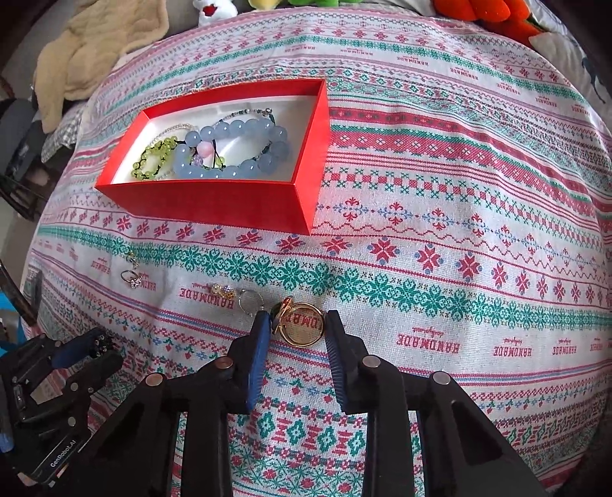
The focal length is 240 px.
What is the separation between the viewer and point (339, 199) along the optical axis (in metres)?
0.159

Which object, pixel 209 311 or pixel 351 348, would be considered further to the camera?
pixel 209 311

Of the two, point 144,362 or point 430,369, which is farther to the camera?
point 144,362

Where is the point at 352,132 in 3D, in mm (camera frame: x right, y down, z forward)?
(44, -105, 175)

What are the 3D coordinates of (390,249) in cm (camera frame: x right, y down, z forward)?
(5.4, -0.5, 13.3)

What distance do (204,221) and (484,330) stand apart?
0.211 meters

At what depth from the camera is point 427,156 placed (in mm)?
155

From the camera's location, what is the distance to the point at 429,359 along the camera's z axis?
113 millimetres

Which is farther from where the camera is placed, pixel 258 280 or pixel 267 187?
pixel 258 280

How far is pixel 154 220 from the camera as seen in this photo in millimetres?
181

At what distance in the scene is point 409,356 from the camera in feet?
0.381

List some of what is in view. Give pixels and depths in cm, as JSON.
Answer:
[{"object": "red cardboard box", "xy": [214, 198], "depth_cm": 12.9}, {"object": "patterned woven cloth", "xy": [440, 214], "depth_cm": 13.9}]

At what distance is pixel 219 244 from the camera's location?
0.517 ft

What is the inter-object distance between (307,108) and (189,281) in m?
0.145

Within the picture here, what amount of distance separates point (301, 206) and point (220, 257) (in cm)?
6.8

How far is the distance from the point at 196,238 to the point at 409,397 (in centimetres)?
16.5

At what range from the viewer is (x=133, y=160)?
0.530 feet

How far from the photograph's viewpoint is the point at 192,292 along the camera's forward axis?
15.0 centimetres
